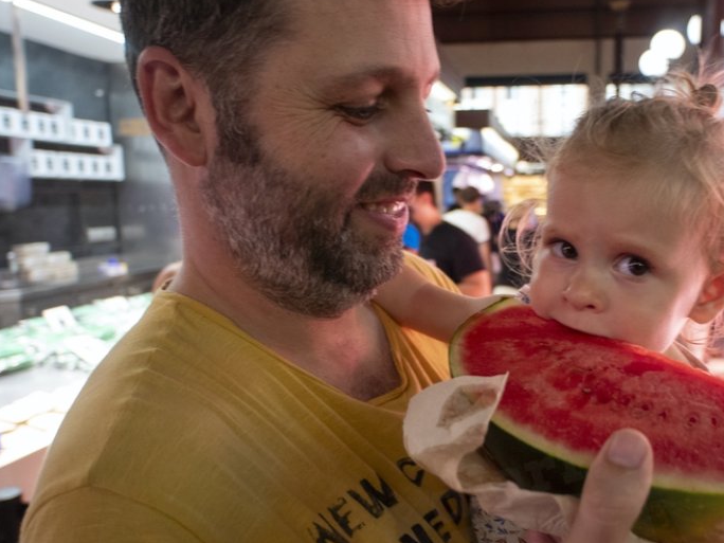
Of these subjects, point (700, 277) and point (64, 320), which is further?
point (64, 320)

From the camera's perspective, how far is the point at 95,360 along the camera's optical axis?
11.9 ft

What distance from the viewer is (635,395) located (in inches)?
34.1

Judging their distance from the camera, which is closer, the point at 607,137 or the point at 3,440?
the point at 607,137

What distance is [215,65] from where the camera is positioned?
3.53 feet

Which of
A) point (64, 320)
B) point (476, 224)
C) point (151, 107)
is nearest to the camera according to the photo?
point (151, 107)

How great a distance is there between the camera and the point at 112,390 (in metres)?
0.95

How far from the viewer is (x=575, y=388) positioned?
2.90 feet

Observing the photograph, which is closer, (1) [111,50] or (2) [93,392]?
(2) [93,392]

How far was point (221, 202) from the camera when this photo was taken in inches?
44.9

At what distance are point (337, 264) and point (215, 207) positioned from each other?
25cm

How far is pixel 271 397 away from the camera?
99 cm

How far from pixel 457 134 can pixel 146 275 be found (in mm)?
7540

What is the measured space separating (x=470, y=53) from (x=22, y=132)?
7.17 meters

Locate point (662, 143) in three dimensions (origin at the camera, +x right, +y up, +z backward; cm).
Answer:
(59, 25, -111)

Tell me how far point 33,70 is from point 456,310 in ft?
23.3

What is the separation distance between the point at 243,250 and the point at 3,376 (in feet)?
9.73

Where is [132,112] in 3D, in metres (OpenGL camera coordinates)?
(-2.84, 2.03, -8.28)

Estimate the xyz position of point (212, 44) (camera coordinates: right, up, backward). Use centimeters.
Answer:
(-24, 38, -106)

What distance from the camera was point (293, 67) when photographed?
101 cm

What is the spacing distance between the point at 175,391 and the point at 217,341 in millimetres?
112

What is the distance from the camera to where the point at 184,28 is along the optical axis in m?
1.08

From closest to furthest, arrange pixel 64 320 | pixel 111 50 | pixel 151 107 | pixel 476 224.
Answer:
pixel 151 107 < pixel 64 320 < pixel 476 224 < pixel 111 50
